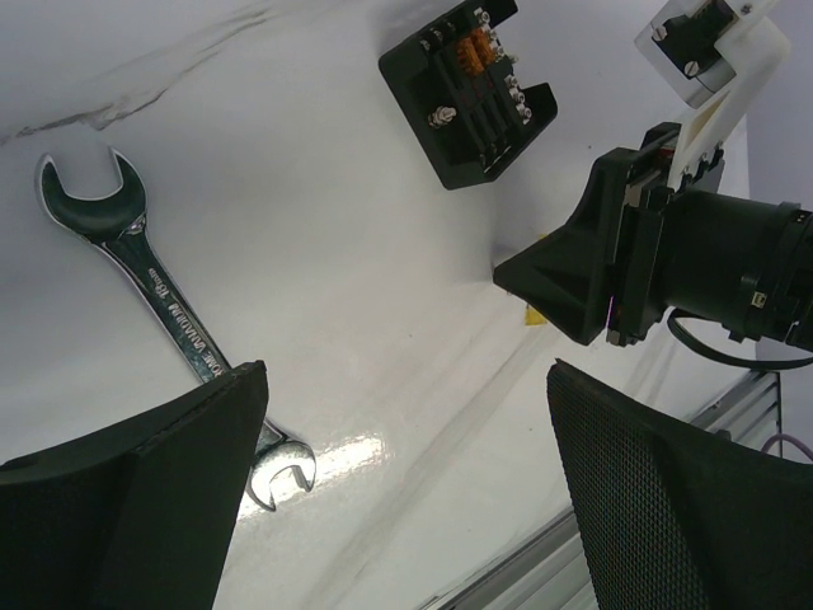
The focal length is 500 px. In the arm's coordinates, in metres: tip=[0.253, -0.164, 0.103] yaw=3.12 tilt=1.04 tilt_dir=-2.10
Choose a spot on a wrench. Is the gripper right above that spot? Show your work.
Wrench: pixel (111, 223)
Going straight down, the gripper lands at: (254, 343)
Gap right in the image ~ -0.058 m
Gap up in the image ~ 0.049 m
Image right, in the arm's axes = (cos(yaw), sin(yaw)) = (cos(3.12), sin(3.12)) = (-1.000, 0.022)
Image up, in the arm's axes = (-sin(yaw), cos(yaw)) = (-0.022, -1.000)
Move = gap right * image right + gap up * image up = -0.058 * (-1.000, 0.022) + 0.049 * (-0.022, -1.000) = (0.057, -0.050) m
New position = tip + move = (0.253, -0.164) + (0.057, -0.050) = (0.310, -0.214) m
Length of the move = sqrt(0.057**2 + (-0.050)**2) = 0.076 m
Lined up (within 0.02 m)? 0.076 >= 0.02, so no
